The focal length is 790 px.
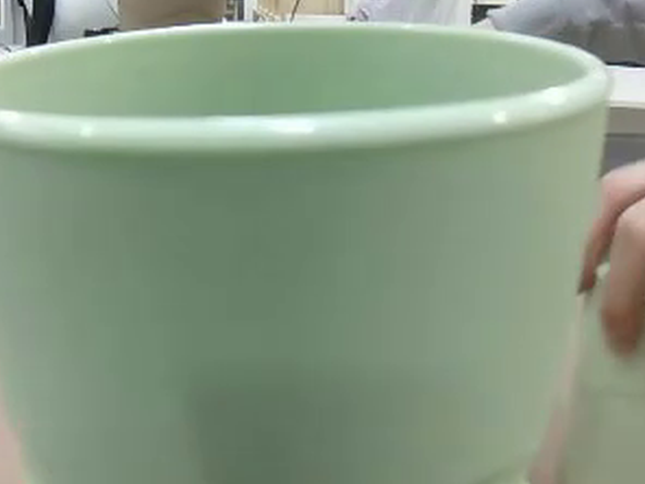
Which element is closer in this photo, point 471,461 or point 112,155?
point 112,155

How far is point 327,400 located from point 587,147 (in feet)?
0.109

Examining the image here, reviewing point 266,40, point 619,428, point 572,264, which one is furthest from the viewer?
point 619,428

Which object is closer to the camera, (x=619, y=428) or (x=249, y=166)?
(x=249, y=166)

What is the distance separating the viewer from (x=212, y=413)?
67mm

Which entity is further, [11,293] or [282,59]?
[282,59]

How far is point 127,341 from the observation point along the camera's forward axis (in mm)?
65

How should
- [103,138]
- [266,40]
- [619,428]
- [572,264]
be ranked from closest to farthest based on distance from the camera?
[103,138] → [572,264] → [266,40] → [619,428]

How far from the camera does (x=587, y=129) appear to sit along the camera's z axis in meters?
0.070

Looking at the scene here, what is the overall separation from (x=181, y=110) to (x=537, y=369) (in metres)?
0.069

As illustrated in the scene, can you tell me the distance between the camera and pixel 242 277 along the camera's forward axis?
0.061 metres

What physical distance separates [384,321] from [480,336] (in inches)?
0.42

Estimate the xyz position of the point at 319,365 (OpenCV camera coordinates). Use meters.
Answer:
(0.000, 0.010, 0.065)

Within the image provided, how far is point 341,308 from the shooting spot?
0.063 m

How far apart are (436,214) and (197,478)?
1.31 inches

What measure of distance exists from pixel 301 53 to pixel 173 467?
0.074 meters

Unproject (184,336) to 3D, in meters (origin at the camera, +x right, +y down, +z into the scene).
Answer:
(-0.011, 0.008, 0.064)

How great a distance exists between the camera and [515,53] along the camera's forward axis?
0.097 meters

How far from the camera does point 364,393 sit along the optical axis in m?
0.068

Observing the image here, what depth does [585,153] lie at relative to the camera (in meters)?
0.071

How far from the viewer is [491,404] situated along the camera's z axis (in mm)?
76

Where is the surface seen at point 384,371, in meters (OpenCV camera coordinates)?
(0.005, 0.011, 0.067)
